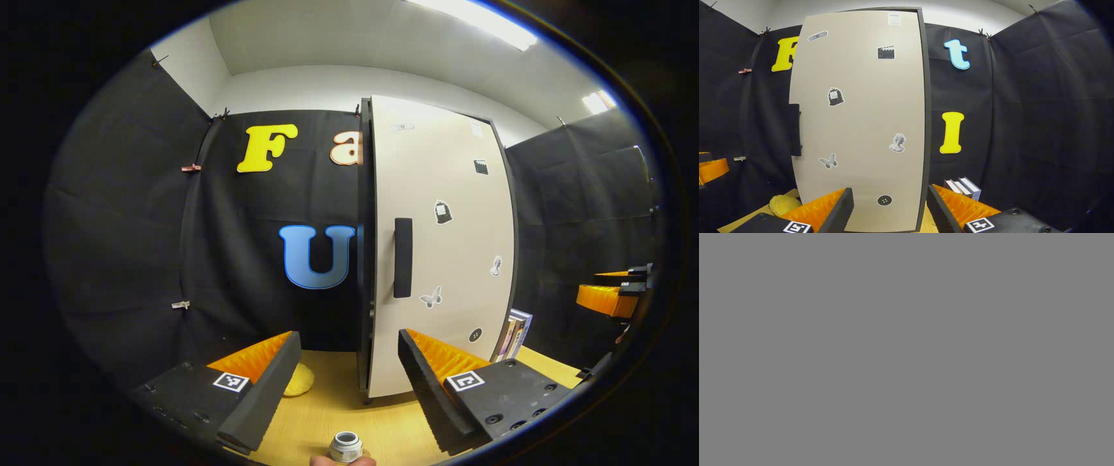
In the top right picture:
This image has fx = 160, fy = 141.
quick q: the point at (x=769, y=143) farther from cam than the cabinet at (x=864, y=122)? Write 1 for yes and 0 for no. 1
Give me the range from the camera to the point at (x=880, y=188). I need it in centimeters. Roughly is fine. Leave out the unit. 36
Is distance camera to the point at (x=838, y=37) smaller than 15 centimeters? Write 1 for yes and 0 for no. 0
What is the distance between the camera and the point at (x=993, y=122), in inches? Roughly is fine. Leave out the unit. 42
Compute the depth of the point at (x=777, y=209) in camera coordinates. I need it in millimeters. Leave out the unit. 378
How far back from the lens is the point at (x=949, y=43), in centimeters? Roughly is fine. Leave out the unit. 105
